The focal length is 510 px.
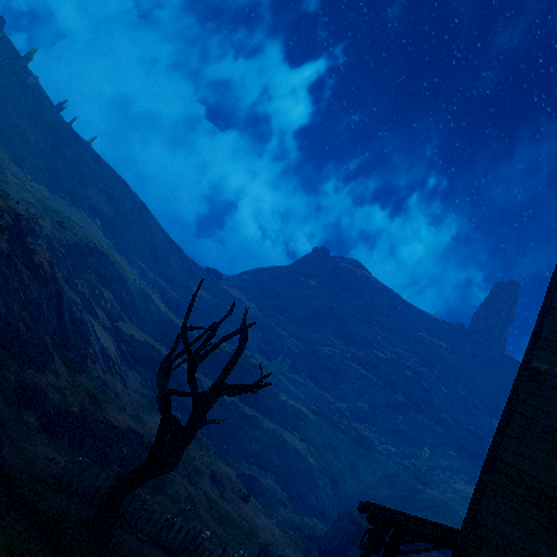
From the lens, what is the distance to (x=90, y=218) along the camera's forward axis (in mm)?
79036

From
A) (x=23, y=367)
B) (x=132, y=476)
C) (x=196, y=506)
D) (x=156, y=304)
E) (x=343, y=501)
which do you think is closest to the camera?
(x=132, y=476)

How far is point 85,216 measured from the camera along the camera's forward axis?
77310 millimetres

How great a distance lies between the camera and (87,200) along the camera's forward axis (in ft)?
268

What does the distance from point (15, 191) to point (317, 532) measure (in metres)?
40.8

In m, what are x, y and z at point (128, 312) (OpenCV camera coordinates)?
(-15.00, 2.94, 57.82)

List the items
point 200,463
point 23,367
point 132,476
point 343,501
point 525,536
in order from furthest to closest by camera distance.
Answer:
point 343,501
point 200,463
point 23,367
point 132,476
point 525,536

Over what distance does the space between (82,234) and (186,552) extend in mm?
44329

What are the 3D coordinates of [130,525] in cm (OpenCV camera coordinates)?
(-405, 691, 1716)

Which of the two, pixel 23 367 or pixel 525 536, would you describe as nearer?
pixel 525 536

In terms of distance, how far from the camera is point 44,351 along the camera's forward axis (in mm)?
25053

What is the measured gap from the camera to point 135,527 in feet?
56.4

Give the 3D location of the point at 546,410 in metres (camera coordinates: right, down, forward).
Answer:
(4.68, 2.25, 8.76)

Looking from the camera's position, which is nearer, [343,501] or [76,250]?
[76,250]

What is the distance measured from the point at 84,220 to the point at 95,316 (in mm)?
32839

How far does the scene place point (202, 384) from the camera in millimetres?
53335

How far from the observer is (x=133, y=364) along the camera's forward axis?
156ft

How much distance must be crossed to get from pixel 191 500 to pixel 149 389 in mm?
21837

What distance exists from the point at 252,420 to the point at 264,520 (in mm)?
22478

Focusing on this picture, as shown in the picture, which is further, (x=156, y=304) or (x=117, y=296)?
(x=156, y=304)

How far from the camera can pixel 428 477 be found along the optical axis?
81650 mm

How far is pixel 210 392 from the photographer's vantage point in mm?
13015

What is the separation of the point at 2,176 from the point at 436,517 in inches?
2350
